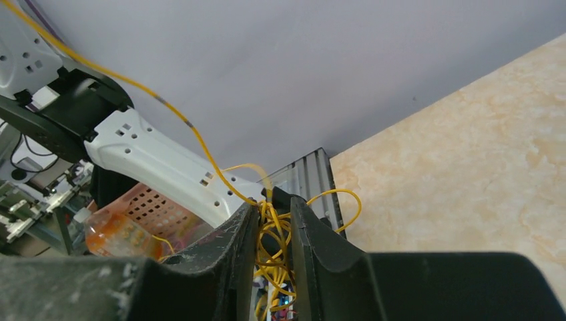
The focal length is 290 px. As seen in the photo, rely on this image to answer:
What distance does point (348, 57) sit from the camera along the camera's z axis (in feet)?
1.75

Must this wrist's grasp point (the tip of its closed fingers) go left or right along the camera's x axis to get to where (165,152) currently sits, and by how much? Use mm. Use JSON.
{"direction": "left", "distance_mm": 125}

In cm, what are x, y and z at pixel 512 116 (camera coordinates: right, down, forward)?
(32.4, -6.5, 40.3)

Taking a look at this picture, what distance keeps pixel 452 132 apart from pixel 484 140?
53mm

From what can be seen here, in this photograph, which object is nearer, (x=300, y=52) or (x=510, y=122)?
(x=510, y=122)

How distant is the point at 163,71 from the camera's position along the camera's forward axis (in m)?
0.56

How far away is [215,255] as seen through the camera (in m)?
0.08

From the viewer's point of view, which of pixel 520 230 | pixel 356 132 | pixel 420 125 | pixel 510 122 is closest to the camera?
pixel 520 230

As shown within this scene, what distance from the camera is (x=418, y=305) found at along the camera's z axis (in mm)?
30

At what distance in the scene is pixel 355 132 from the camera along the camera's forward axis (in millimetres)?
619

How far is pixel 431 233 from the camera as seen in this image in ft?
1.15

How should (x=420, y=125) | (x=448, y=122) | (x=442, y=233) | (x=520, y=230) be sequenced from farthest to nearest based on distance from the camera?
(x=420, y=125)
(x=448, y=122)
(x=442, y=233)
(x=520, y=230)

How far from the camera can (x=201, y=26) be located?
20.13 inches

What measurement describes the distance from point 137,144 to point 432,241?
35.5 centimetres

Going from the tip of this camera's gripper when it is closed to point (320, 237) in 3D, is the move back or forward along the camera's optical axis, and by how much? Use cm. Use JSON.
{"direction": "back", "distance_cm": 5.8}

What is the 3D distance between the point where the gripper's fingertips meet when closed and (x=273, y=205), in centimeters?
18.0

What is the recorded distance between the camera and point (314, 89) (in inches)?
22.45

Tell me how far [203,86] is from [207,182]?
31.7 cm

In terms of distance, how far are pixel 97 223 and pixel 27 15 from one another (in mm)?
411

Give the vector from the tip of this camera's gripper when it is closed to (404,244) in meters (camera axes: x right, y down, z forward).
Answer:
(0.157, 0.083, 0.213)

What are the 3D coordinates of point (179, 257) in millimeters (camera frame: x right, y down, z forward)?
(-26, 24, 72)

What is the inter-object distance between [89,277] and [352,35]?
55.7 cm

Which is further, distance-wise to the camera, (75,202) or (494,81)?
(75,202)

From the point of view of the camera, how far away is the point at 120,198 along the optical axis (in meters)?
0.66

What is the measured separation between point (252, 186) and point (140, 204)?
1.516 ft

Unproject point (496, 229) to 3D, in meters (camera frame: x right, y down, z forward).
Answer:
(0.232, 0.072, 0.310)

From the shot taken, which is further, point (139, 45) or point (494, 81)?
point (139, 45)
